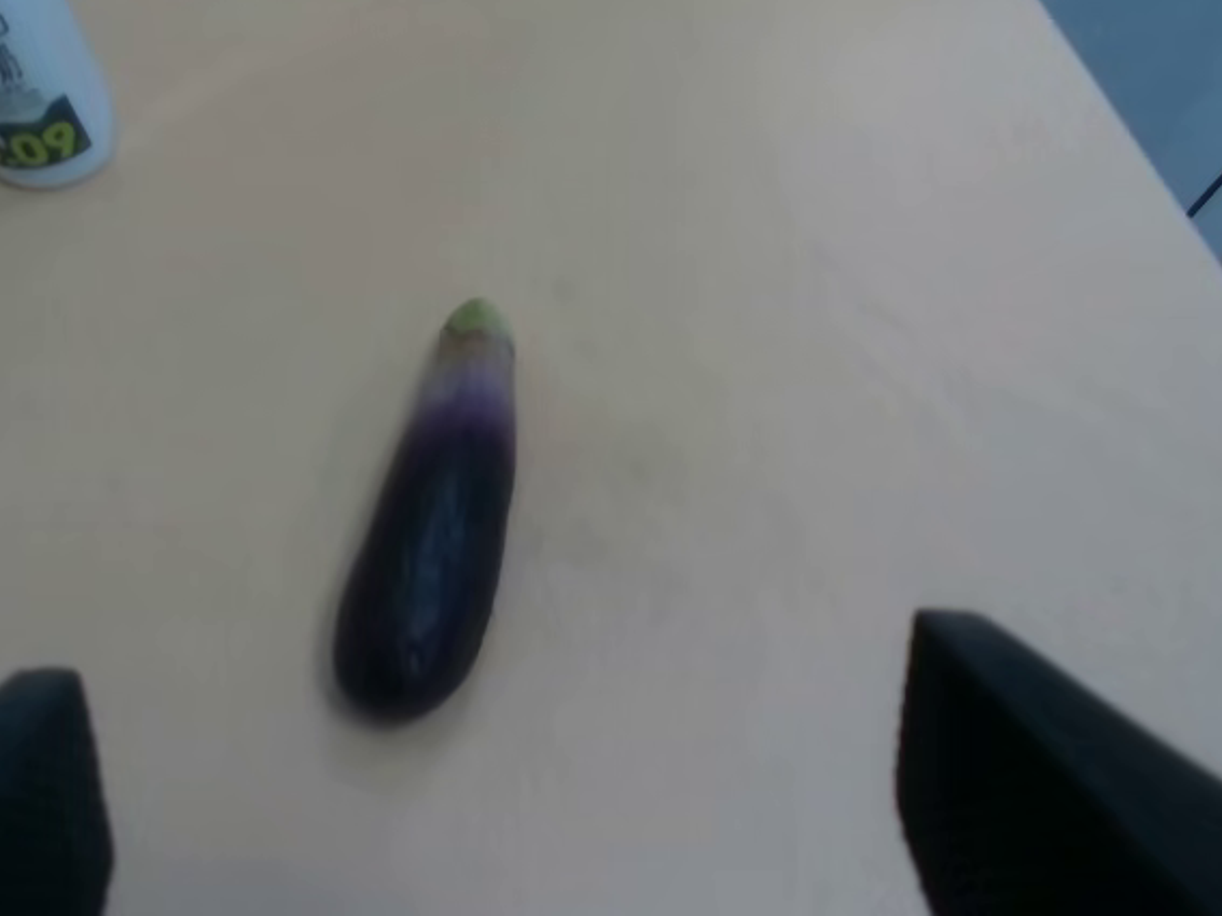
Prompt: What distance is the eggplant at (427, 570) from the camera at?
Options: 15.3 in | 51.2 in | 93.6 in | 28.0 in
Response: 15.3 in

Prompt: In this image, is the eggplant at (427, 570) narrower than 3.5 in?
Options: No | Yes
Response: Yes

